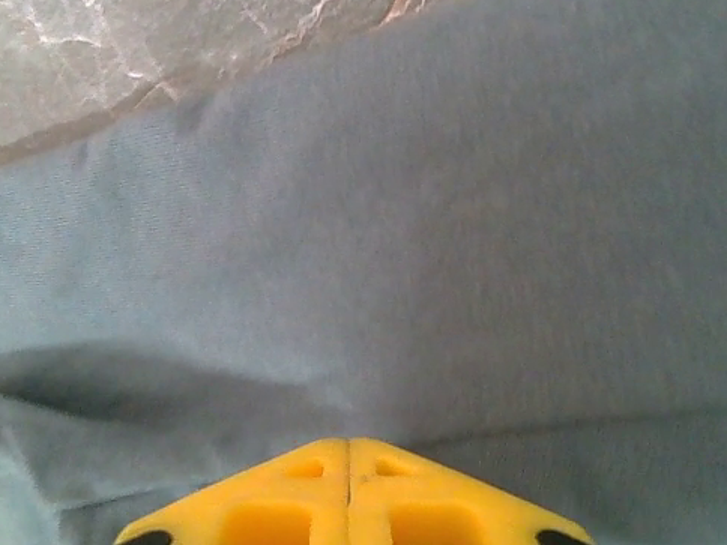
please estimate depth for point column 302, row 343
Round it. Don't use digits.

eleven centimetres

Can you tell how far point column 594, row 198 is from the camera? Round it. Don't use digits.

nine centimetres

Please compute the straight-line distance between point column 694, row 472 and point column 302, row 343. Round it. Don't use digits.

seven centimetres

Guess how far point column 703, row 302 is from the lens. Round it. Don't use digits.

nine centimetres

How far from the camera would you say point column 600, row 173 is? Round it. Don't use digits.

nine centimetres

